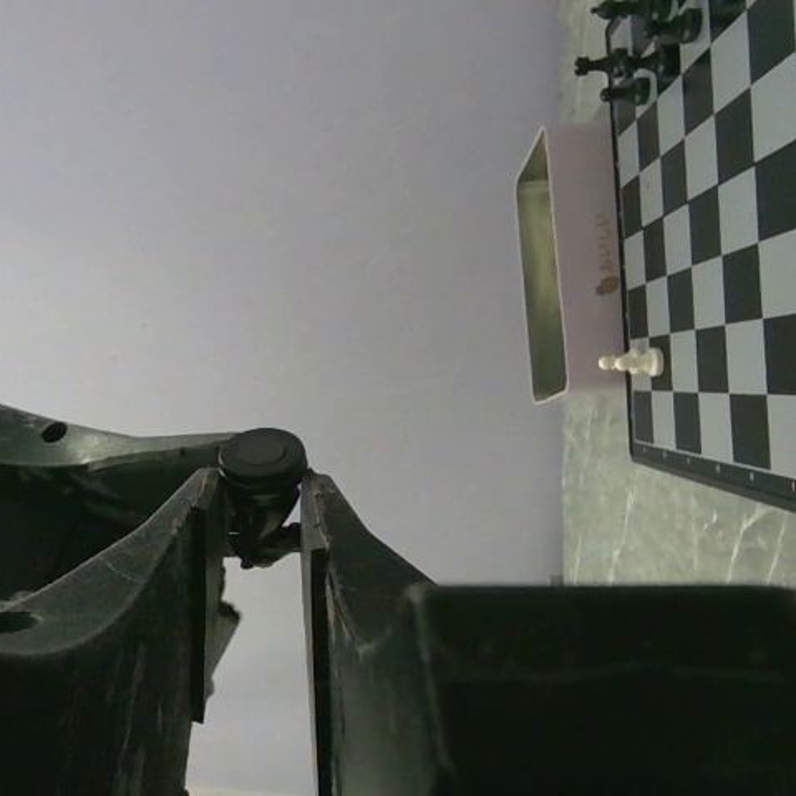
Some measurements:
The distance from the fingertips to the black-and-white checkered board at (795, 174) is 25 centimeters.
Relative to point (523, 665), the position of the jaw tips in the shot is higher.
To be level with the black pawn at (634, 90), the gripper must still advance 31 centimeters.
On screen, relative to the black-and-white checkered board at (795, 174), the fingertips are lower.
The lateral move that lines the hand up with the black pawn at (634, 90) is 20 centimeters right.
